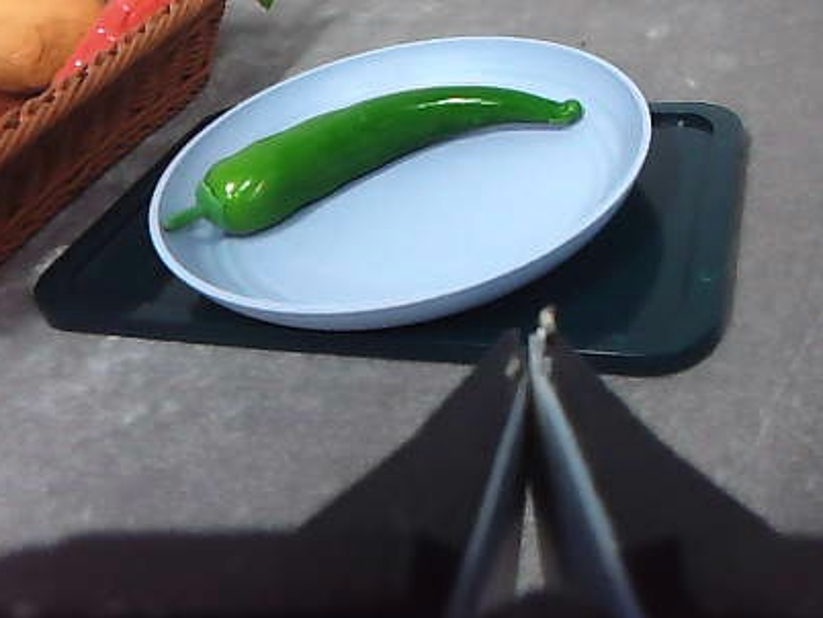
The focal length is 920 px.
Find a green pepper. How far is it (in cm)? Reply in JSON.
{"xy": [297, 164], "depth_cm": 37.1}
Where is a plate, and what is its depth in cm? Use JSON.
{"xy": [475, 215], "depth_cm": 36.5}
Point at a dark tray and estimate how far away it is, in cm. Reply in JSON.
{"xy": [643, 297], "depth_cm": 31.4}
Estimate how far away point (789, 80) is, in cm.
43.1
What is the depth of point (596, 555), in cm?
8.3
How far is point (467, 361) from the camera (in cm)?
30.7
